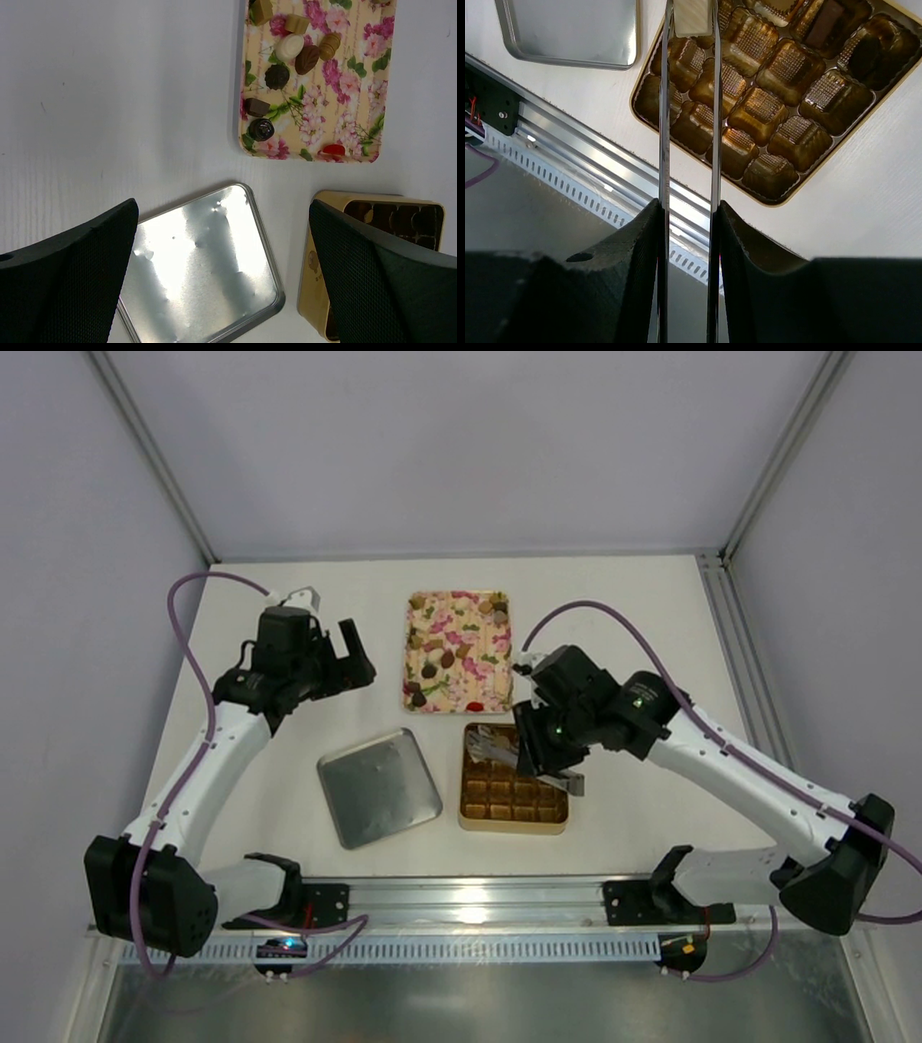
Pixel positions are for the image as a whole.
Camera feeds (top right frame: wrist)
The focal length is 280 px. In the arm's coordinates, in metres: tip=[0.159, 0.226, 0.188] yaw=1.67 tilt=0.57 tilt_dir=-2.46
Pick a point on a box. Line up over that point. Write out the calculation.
Box: at (765, 115)
Spot straight below the gripper: (738, 137)
Gap right in the image ≈ 0.021 m
Gap up in the image ≈ 0.019 m
Image right, in the arm's axes = (cos(yaw), sin(yaw)) = (cos(1.67), sin(1.67)) = (-0.099, 0.995)
Image up, in the arm's axes = (-sin(yaw), cos(yaw)) = (-0.995, -0.099)
Move = gap right × image right + gap up × image up = 0.021 × (-0.099, 0.995) + 0.019 × (-0.995, -0.099) = (-0.021, 0.019) m
Goal = tip + move = (0.159, 0.226) + (-0.021, 0.019) = (0.138, 0.245) m
Length of the move = √((-0.021)² + 0.019²) = 0.028 m
Already lined up (within 0.02 m)? 0.028 ≥ 0.02, so no
